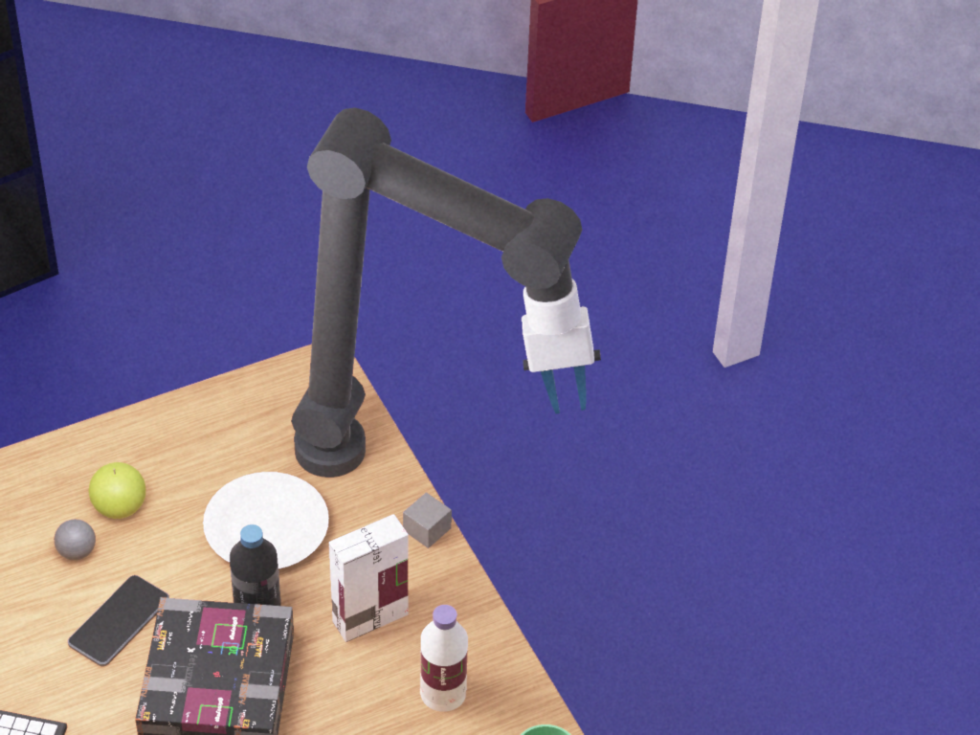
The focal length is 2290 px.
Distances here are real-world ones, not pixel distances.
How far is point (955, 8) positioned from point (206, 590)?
2.312 meters

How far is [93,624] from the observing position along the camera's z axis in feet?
10.058

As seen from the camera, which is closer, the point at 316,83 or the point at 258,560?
the point at 258,560

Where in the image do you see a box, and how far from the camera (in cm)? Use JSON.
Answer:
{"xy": [215, 669], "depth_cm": 295.9}

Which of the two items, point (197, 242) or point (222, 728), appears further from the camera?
point (197, 242)

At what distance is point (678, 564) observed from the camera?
13.678 ft

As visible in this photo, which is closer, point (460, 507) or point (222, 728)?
point (222, 728)

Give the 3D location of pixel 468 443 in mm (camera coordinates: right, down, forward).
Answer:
(-41, 145, 4349)

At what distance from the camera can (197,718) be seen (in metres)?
2.908

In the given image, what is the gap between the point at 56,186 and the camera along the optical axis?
15.727 ft

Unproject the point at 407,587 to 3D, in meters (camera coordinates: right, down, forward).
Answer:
(-0.111, 0.293, 3.052)

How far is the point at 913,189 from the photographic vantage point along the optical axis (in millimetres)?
4856

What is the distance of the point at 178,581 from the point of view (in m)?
3.128

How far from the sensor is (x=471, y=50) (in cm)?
504.3

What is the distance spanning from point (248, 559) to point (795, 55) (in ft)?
4.880

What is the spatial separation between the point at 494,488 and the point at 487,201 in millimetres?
1508

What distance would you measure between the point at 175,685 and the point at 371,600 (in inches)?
11.09

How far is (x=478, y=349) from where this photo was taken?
4.512 meters
